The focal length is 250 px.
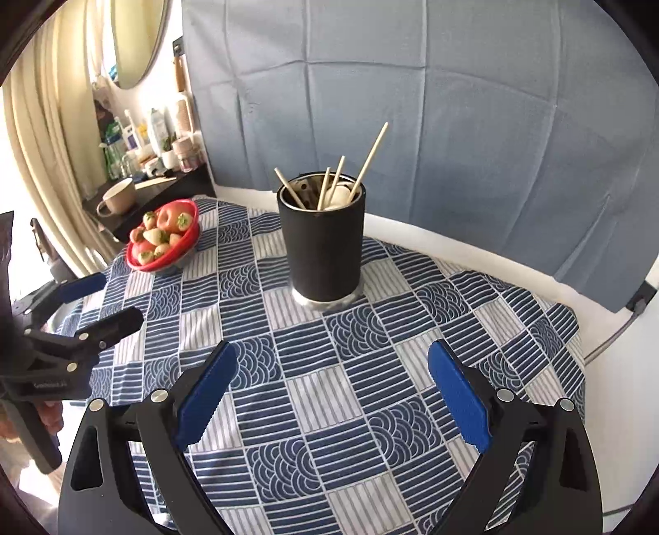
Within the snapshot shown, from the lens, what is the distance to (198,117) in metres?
0.530

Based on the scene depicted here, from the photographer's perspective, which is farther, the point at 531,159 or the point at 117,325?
the point at 531,159

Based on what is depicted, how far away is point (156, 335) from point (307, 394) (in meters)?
0.263

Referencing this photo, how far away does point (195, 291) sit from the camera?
396 mm

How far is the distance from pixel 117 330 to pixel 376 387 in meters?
0.274

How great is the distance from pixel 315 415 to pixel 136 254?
16.23 inches

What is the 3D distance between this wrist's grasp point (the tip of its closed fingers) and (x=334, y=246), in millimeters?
177

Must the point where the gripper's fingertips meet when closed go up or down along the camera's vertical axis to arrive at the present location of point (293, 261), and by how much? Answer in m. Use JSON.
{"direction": "up", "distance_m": 0.053}

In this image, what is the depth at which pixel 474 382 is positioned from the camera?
7.8 cm

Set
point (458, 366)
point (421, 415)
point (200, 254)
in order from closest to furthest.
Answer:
1. point (458, 366)
2. point (421, 415)
3. point (200, 254)

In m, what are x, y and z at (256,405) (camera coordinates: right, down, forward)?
(-0.087, 0.160, 0.269)

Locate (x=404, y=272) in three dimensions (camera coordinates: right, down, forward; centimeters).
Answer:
(12.6, -0.2, 41.1)

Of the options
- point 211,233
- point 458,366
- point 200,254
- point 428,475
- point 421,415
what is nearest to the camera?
point 458,366

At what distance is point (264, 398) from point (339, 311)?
162 millimetres

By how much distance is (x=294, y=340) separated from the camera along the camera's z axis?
13.11 inches

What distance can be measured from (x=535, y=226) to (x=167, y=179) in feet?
2.979

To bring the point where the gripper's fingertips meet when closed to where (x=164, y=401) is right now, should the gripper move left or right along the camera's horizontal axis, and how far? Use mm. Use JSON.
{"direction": "left", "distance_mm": 57}

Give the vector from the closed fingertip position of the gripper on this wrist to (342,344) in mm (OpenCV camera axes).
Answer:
(16, 57, 197)

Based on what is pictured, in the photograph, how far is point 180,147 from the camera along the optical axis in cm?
56.3

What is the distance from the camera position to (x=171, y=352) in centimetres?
31.4

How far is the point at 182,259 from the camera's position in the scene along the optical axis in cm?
44.1

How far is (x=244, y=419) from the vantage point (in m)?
0.256

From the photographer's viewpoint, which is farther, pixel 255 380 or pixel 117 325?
pixel 255 380

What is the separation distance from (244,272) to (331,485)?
350 millimetres

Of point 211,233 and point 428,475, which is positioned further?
point 211,233

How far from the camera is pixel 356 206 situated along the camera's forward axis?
0.896 ft

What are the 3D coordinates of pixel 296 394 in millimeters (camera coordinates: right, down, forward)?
(-39, 146, 280)
